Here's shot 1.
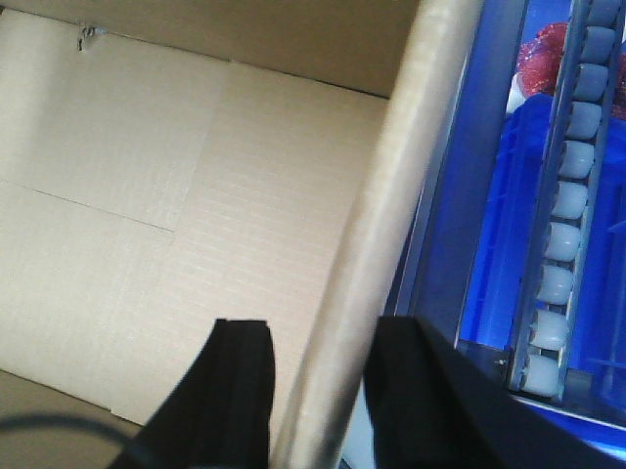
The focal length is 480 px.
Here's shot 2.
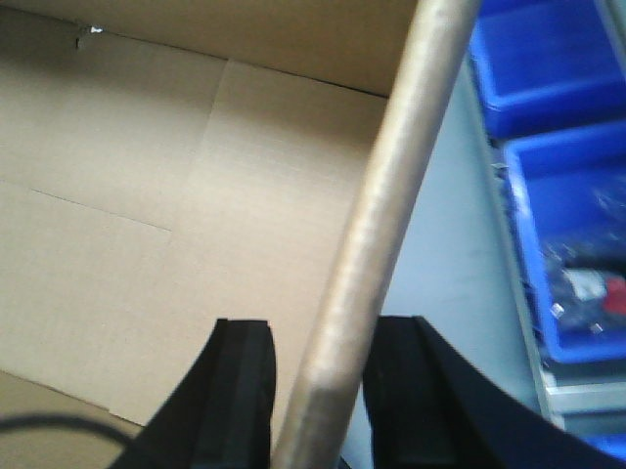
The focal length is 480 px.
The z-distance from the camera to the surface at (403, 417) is 8.3cm.
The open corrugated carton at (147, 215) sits 32.9cm from the camera.
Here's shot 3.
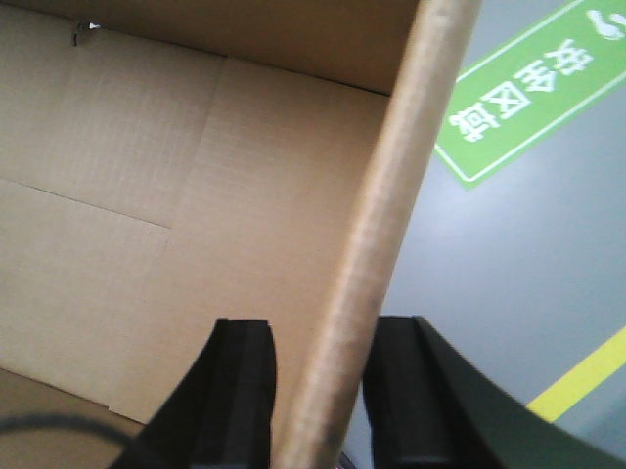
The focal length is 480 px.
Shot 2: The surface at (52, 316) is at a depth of 34.6cm.
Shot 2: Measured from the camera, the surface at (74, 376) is 33.7cm away.
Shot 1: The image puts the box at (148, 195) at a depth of 34.4cm.
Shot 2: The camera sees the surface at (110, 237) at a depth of 34.0cm.
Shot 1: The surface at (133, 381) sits 32.1cm from the camera.
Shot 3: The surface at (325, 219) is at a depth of 31.4cm.
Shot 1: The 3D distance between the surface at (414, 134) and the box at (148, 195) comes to 28.1cm.
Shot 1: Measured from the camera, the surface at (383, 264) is 9.9cm away.
